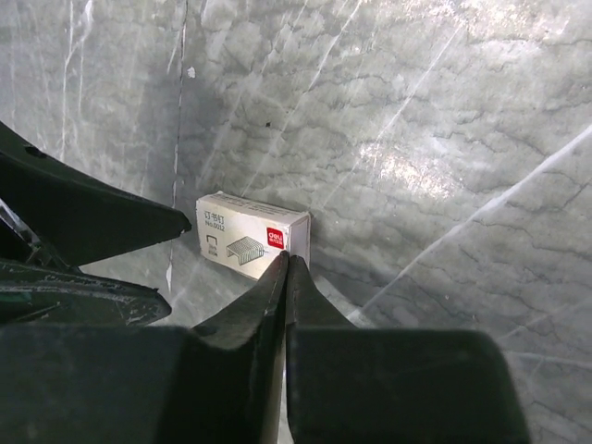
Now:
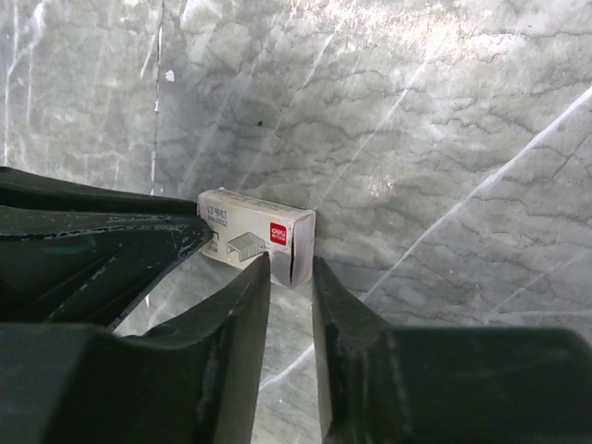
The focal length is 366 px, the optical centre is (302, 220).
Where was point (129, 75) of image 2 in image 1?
[157, 70]
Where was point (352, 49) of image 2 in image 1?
[357, 52]
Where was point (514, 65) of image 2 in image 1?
[526, 76]
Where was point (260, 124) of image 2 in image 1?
[268, 125]
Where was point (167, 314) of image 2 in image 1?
[186, 301]
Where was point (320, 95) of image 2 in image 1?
[324, 99]
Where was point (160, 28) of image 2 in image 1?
[184, 25]
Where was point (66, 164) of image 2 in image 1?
[107, 150]
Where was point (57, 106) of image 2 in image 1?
[101, 96]
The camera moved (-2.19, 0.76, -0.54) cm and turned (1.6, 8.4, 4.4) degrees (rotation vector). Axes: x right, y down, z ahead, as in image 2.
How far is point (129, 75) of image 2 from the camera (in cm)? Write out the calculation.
Match in image 1: (157, 70)
Lens distortion: small
Corrected for the turn = (157, 70) rotated by (-1.6, -8.4, -4.4) degrees = (81, 85)
Disparity in x = 81 - 129 = -48 px
Pixels from centre = 81 - 302 = -221 px
Depth = (focal length * move right - pixels from centre * move ahead) / disparity = (366 * (-2.19) - (-221) * (-0.54)) / (-48) = (-801.54 - 119.34) / (-48) = -920.88 / (-48) = 19.2 cm
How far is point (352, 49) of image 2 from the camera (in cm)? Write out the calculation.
Match in image 1: (357, 52)
Lens distortion: small
Corrected for the turn = (357, 52) rotated by (-1.6, -8.4, -4.4) degrees = (290, 64)
Disparity in x = 290 - 352 = -62 px
Pixels from centre = 290 - 302 = -12 px
Depth = (focal length * move right - pixels from centre * move ahead) / disparity = (366 * (-2.19) - (-12) * (-0.54)) / (-62) = (-801.54 - 6.48) / (-62) = -808.02 / (-62) = 13.0 cm
